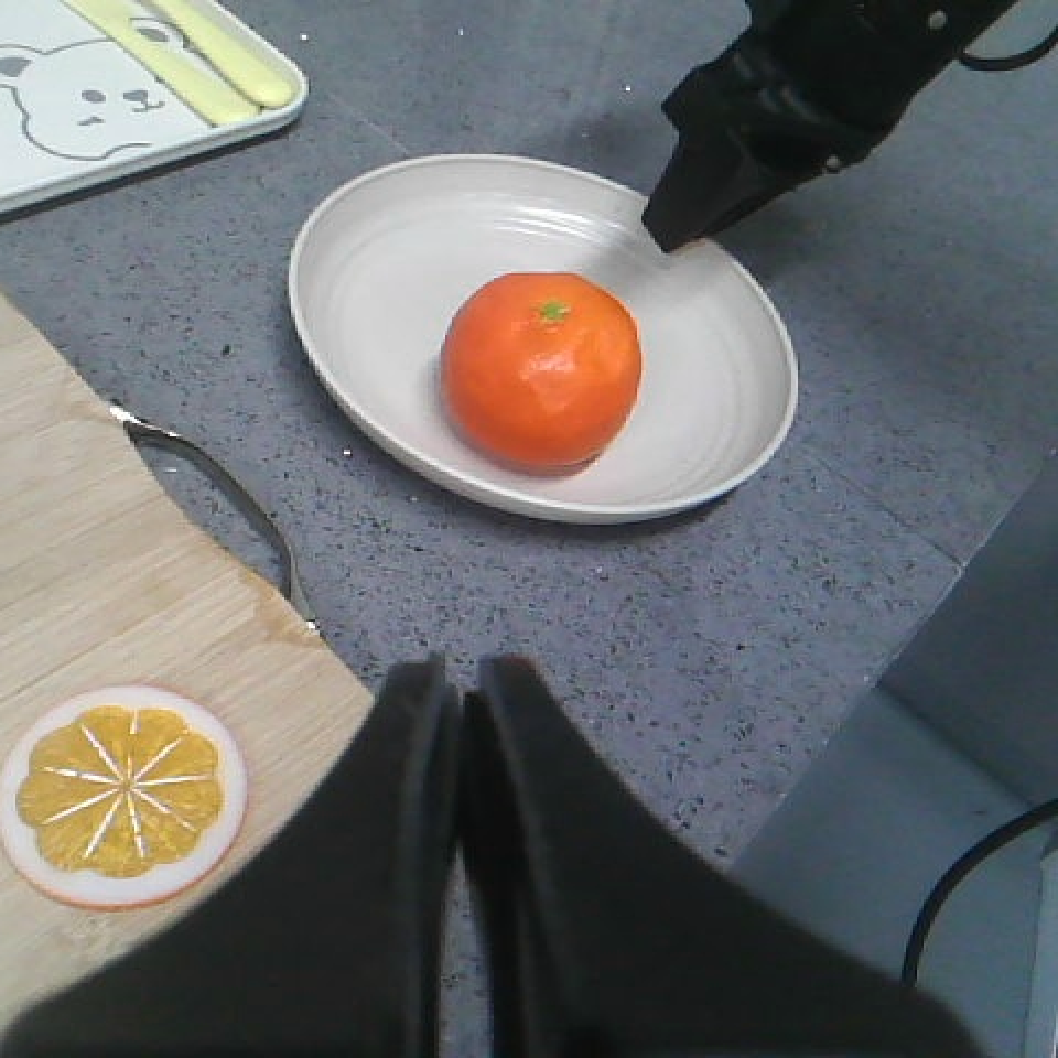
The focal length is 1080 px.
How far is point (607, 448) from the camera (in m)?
0.411
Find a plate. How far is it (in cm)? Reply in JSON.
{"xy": [417, 232], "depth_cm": 46.1}
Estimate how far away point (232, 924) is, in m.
0.069
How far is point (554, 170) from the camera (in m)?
0.480
